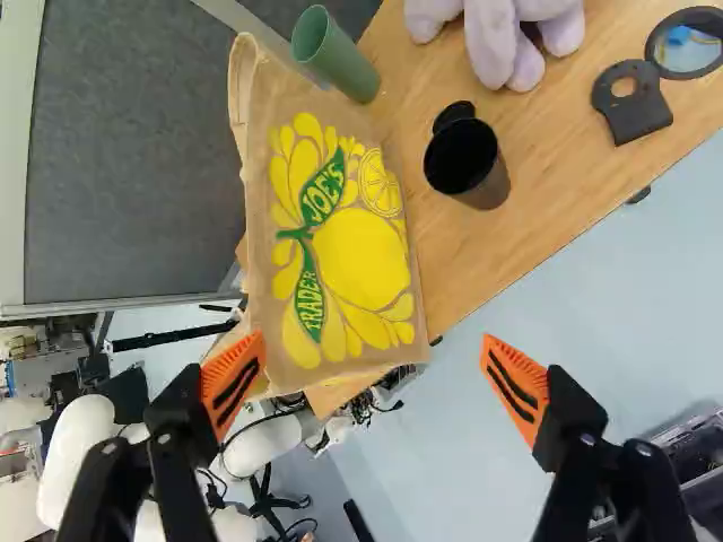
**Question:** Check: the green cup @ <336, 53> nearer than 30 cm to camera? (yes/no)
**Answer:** No

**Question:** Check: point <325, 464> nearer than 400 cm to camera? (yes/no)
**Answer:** Yes

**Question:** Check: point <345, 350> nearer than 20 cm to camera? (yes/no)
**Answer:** No

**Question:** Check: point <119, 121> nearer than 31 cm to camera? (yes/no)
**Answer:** No

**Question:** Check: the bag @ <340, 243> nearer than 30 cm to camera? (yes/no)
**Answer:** No

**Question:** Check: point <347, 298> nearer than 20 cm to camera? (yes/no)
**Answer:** No

